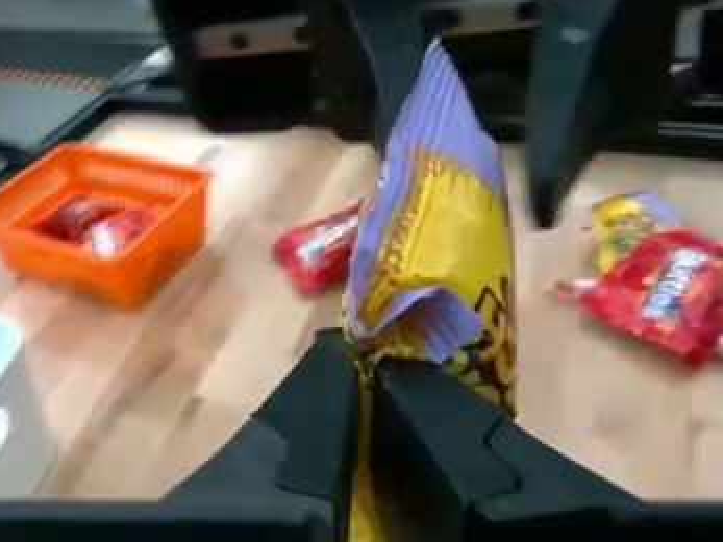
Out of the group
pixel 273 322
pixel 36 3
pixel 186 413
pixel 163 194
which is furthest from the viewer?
pixel 36 3

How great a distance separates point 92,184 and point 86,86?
273.4cm

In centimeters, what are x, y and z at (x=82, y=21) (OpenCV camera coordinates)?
(-158.6, -141.4, 363.5)

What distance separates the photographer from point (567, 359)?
403 mm

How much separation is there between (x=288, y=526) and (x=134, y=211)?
0.498 metres

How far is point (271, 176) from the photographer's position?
581 mm

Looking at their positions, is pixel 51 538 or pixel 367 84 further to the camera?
pixel 367 84

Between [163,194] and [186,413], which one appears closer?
[186,413]

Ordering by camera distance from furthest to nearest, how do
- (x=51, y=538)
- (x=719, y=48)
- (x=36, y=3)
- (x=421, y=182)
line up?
(x=36, y=3), (x=719, y=48), (x=421, y=182), (x=51, y=538)

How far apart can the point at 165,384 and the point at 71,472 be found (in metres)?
0.072

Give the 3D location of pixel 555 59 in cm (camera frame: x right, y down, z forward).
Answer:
(3.9, -4.3, 13.8)

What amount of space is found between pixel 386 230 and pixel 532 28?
0.109 meters

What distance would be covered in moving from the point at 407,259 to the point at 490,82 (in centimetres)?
11.8

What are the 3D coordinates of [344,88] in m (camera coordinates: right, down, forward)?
(-0.005, -0.049, 0.178)

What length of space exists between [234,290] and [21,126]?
2.651m

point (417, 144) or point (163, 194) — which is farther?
point (163, 194)

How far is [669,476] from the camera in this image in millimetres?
343

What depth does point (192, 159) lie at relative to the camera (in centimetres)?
60.9

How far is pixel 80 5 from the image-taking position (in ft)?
12.580

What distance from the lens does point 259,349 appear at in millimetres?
421

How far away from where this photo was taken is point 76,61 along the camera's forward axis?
3176 millimetres

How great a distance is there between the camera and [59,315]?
1.496 feet

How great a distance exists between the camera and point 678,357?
1.309 ft
